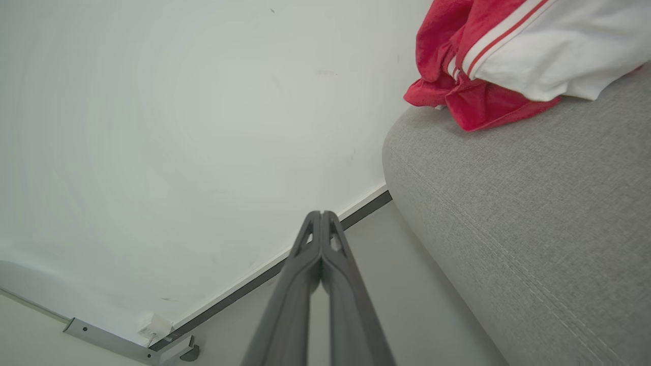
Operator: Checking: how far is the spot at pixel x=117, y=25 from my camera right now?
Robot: 477 millimetres
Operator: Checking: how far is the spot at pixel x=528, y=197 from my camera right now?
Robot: 194 millimetres
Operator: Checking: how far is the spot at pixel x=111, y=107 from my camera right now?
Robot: 555 millimetres
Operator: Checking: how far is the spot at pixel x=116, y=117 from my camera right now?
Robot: 567 millimetres
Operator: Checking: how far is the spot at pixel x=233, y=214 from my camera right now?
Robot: 751 millimetres
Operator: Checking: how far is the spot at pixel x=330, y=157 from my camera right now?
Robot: 700 millimetres
